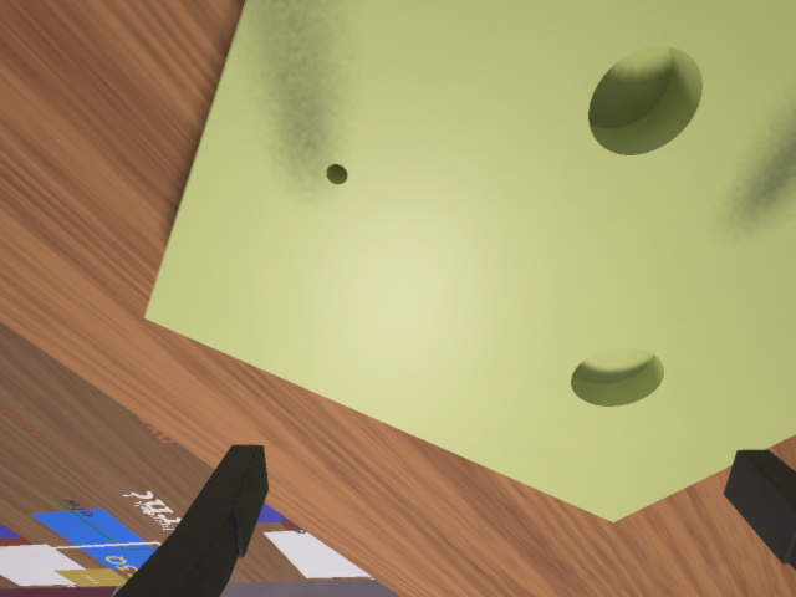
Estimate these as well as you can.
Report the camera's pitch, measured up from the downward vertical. 39°
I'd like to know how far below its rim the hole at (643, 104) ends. 15 mm
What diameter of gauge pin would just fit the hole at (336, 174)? 5 mm
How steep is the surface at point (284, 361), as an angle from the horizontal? 0°
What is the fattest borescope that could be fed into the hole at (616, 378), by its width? 25 mm
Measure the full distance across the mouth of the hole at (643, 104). 20 mm
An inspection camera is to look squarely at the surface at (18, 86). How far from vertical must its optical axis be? 0°
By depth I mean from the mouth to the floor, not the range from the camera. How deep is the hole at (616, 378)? 9 mm
